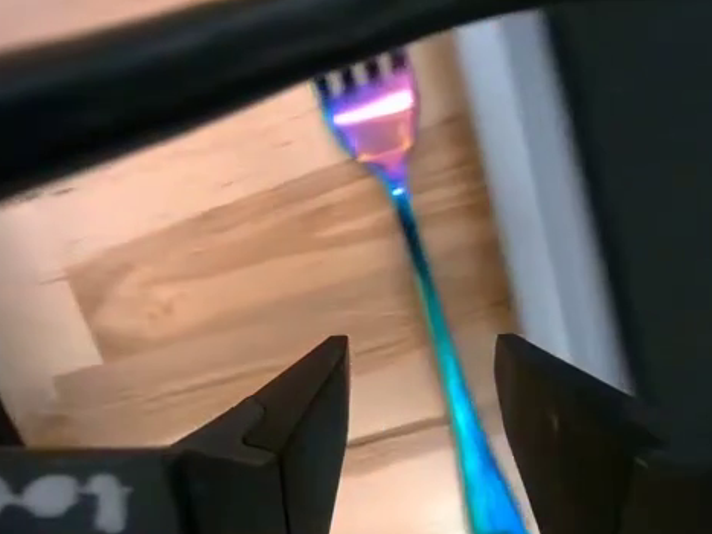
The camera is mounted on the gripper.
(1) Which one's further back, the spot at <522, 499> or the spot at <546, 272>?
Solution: The spot at <522, 499>
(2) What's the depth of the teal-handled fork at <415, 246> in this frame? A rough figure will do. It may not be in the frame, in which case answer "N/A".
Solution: 14 centimetres
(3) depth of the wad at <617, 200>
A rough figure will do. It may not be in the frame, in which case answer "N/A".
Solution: N/A
